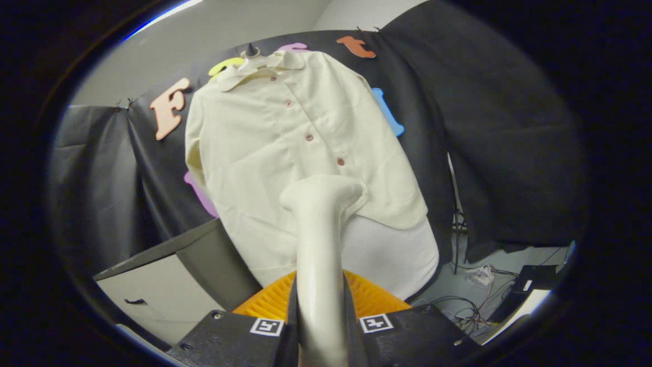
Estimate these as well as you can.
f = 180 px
**Tell me how far into the scene the spot at pixel (295, 171) sits, measured from the camera.**
0.338 m

**Relative to the camera, is the cream shirt at (295, 149) farther off than the spot at pixel (246, 297)? Write 1 for yes and 0 for no.**
1

**Compare the spot at (390, 256) with the spot at pixel (320, 243): which one is closer to the camera?**
the spot at pixel (320, 243)

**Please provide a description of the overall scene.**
A gripper holds a smooth white implement in front of a buttoned garment that hangs against a dark curtain. Colourful letter shapes decorate the curtain, and cables lie on the floor to the right. The view is circular, with dark edges typical of a wide-angle lens.

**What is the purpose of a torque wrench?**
A torque wrench is used to tighten fasteners to a specified torque.

**The spot at (390, 256) from the cream shirt at (295, 149), distance?**
0.318 m

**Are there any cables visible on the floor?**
Yes, there are cables.

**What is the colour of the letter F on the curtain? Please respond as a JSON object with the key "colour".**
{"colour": "orange"}

